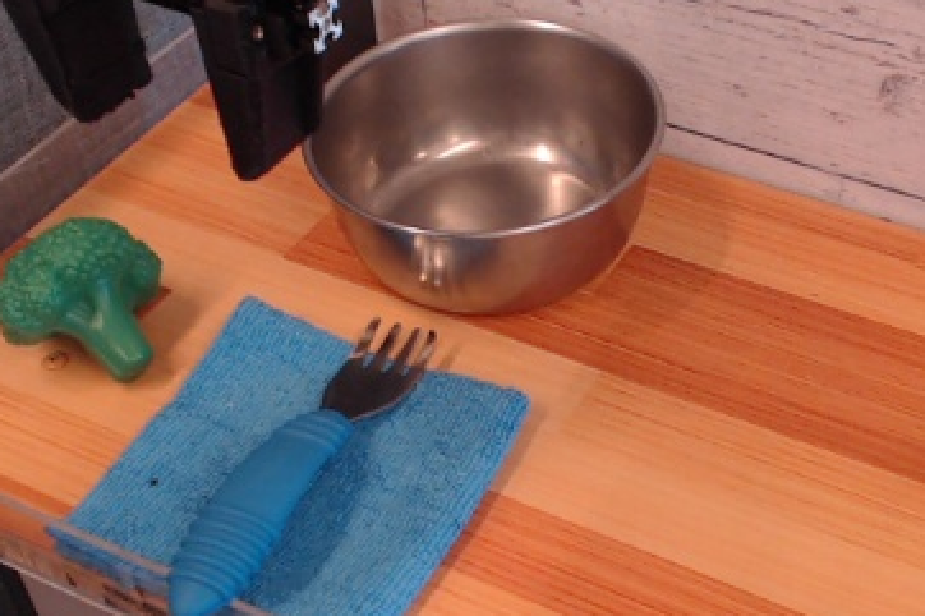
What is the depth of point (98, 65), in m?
0.394
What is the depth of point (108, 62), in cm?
39.6
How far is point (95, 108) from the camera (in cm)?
39.8
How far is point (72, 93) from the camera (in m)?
0.389
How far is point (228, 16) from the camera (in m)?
0.336
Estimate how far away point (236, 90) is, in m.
0.352
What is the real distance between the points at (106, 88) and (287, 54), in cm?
7.2
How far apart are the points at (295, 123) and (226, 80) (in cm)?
3.0
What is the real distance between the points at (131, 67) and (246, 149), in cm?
6.1
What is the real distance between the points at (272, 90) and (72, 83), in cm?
5.9
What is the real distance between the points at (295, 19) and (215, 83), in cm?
2.7
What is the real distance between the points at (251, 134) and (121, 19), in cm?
6.4
